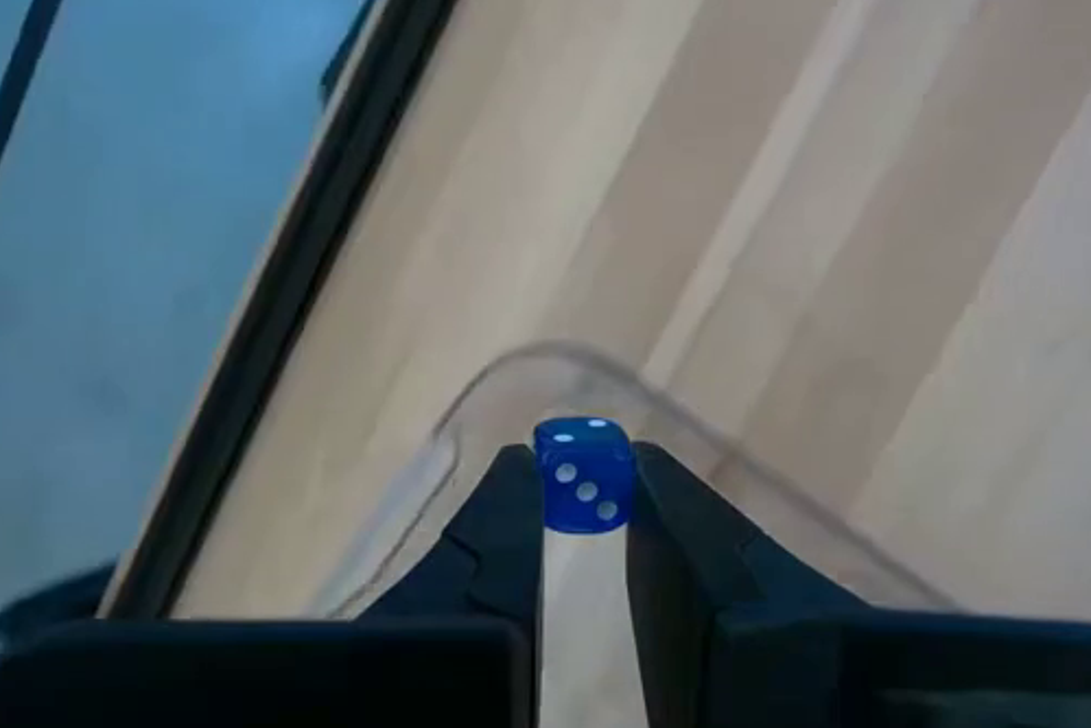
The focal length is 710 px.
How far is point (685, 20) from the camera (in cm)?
29.0
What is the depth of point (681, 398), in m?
0.287
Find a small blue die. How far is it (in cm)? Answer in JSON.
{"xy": [582, 447], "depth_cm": 10.0}
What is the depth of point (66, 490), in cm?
134.5
